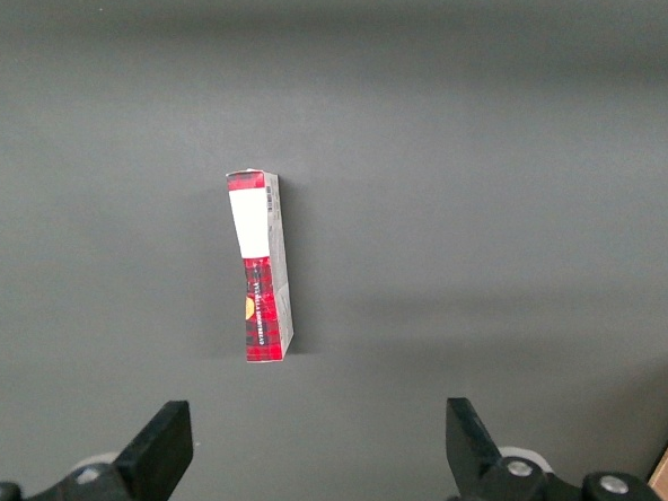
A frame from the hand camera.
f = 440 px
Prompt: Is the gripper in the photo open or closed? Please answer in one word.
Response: Open

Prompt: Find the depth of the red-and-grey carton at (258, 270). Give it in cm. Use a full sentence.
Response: The estimated depth of the red-and-grey carton at (258, 270) from the camera is 47.7 centimetres.

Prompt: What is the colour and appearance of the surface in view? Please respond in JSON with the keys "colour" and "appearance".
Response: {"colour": "grey", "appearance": "plain and smooth"}

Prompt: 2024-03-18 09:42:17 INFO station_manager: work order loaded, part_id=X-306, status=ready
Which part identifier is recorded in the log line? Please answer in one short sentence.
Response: The recorded part identifier is X-306.

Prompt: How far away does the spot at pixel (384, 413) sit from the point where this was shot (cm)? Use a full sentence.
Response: The camera depth at the spot at pixel (384, 413) is 56.7 centimetres.

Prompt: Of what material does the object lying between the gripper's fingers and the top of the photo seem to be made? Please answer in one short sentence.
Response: It seems to be made of thin cardboard.

